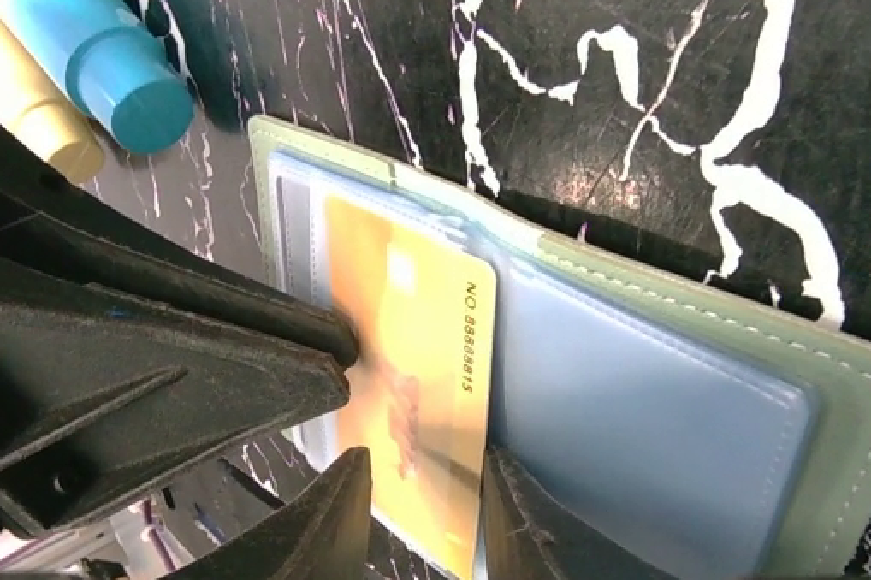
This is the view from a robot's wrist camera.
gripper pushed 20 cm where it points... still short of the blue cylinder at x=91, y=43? No
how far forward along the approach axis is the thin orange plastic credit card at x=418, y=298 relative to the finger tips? 2.2 cm
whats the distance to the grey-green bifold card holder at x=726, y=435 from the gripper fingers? 6.9 cm
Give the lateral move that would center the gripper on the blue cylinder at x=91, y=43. Left by 9.3 cm
